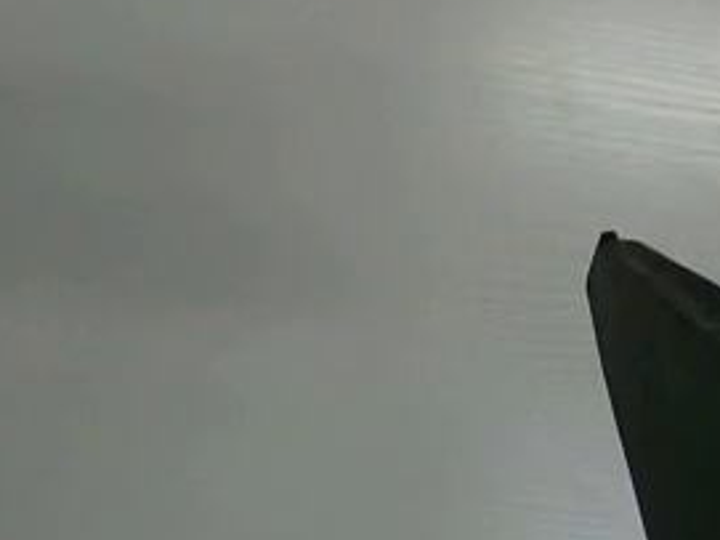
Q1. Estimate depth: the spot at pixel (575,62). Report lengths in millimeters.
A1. 360 mm

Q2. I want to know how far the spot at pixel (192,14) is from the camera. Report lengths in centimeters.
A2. 35.7 cm

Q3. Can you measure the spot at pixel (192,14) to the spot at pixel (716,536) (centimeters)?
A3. 29.0 cm

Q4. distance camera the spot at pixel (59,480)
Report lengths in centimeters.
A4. 39.3 cm

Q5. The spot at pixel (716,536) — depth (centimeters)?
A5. 10.8 cm

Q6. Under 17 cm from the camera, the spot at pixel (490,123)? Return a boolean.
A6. false

